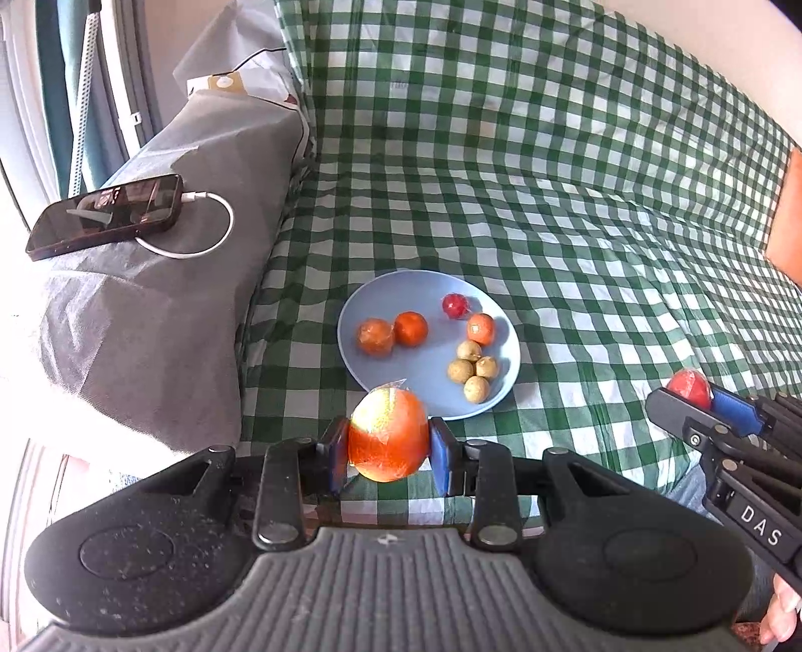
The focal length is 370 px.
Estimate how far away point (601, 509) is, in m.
0.062
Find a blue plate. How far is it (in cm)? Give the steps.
Position in the image: (402, 291)
Edge pixels: (344, 306), (516, 377)
Span in pixels = √((516 − 344)² + (377 − 306)²) = 186 px
Physical span ≈ 20.0 cm
Depth = focal length × physical span ÷ span in pixels = 370 × 20.0 ÷ 186 = 39.8 cm
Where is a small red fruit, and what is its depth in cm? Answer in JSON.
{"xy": [689, 383], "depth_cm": 13.6}
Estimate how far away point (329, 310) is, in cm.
42.5
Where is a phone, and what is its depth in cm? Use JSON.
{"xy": [126, 211], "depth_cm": 24.9}
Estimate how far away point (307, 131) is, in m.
0.526
